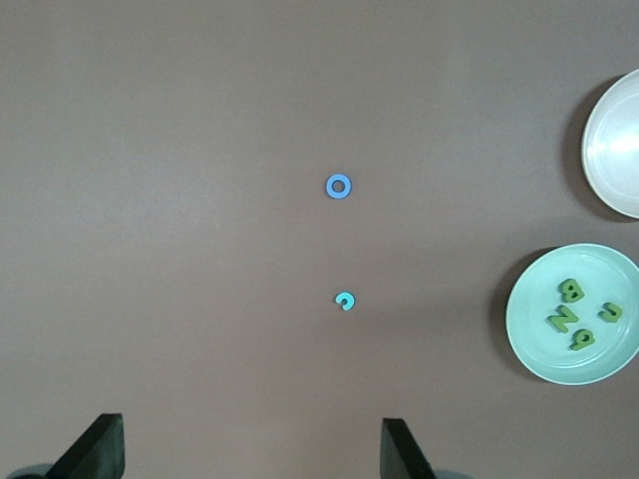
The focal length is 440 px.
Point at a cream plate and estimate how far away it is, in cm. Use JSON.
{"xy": [614, 144], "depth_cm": 58.5}
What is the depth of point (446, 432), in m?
0.65
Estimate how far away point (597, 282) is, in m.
0.61
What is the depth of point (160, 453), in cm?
65.7
